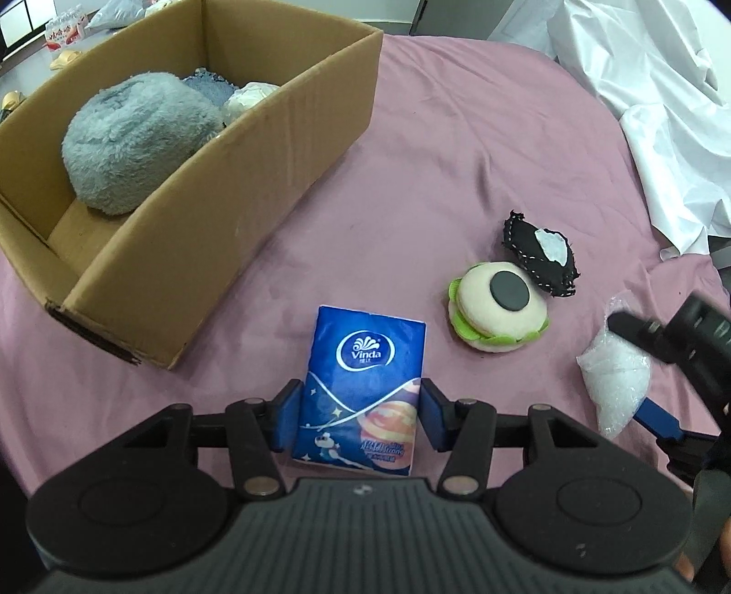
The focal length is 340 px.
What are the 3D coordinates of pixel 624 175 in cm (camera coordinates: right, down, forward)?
(30.4, -15.1, 28.5)

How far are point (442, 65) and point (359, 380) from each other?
33.4 cm

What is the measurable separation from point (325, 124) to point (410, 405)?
0.13 metres

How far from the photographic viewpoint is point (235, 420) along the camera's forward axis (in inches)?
3.37

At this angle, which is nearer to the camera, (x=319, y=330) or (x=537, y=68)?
(x=319, y=330)

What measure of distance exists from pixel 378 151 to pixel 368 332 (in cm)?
14.3

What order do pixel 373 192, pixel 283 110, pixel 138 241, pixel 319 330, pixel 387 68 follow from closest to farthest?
pixel 138 241 → pixel 283 110 → pixel 319 330 → pixel 373 192 → pixel 387 68

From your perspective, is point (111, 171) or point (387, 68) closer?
point (111, 171)

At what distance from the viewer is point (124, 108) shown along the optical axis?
119 millimetres

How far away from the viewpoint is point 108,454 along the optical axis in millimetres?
57

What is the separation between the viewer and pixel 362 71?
146mm

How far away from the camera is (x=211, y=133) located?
0.17 m

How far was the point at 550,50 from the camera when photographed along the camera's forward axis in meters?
0.41

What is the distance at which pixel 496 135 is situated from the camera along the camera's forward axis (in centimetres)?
25.2

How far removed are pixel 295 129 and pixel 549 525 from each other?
0.15 m

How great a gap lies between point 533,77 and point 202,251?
17.48 inches

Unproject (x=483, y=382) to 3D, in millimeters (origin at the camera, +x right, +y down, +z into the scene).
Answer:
(64, 41, 169)

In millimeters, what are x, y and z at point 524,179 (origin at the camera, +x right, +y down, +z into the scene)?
(129, -100, 235)

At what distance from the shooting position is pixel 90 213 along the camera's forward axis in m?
0.16

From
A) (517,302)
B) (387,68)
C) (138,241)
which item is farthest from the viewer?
(387,68)

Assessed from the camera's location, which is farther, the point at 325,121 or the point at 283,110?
the point at 325,121

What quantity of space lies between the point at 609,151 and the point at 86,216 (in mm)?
509

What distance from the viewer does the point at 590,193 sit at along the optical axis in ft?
0.83
